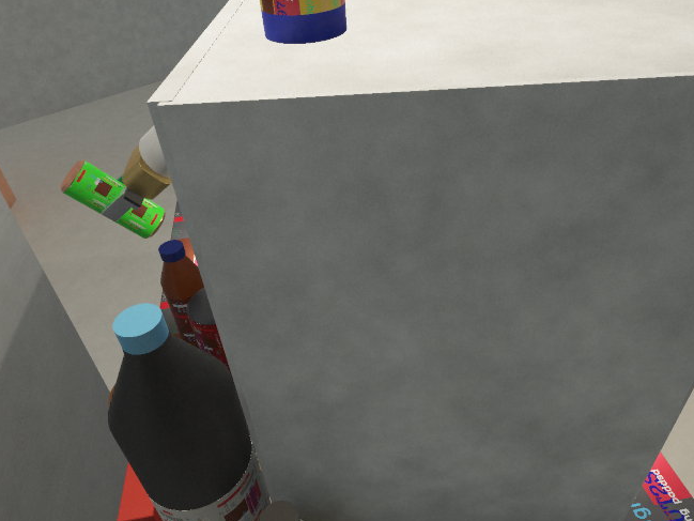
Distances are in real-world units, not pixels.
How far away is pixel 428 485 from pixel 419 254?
240 mm

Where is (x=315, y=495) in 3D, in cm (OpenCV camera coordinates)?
(-2.6, 19.7, 44.5)

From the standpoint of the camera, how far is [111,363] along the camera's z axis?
1.748 meters

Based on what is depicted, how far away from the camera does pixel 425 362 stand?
33.9 cm

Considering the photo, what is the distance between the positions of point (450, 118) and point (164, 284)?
0.525 m

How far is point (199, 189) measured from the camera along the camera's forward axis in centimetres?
26.2

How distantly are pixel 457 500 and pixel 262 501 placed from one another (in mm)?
168

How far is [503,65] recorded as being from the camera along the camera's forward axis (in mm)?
246

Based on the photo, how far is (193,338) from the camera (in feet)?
2.371

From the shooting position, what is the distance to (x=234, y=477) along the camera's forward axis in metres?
0.406

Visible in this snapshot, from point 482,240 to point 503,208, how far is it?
21 millimetres

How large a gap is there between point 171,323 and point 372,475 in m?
0.459

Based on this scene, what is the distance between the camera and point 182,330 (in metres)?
0.717

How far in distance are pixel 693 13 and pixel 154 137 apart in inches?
22.30

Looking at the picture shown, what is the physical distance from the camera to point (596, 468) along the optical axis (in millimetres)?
413

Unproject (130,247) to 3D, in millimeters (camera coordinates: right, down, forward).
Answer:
(-915, -55, 2257)

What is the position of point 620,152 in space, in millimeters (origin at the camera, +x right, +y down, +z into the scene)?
(128, -51, 245)

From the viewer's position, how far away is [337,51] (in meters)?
0.279
